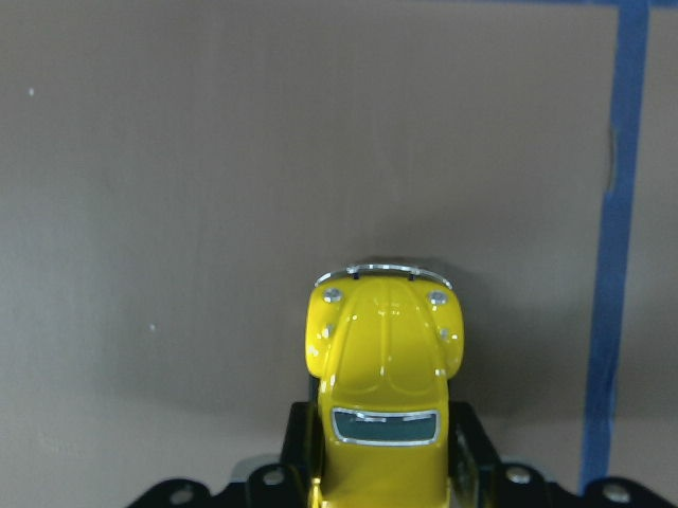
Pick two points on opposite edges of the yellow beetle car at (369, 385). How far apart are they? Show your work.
True size ≈ 3.7 cm
Edge pixels: (318, 385), (447, 385)
Size in pixels = 447 − 318 = 129 px
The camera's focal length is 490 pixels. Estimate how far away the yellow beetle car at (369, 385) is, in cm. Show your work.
Distance from the camera = focal length × true size / size in pixels = 490 × 3.7 / 129 = 14.1 cm
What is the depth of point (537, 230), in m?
0.164
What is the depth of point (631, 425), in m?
0.171
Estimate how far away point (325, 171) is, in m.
0.163
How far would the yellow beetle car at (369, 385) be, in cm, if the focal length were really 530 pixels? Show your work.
Distance from the camera = focal length × true size / size in pixels = 530 × 3.7 / 129 = 15.2 cm
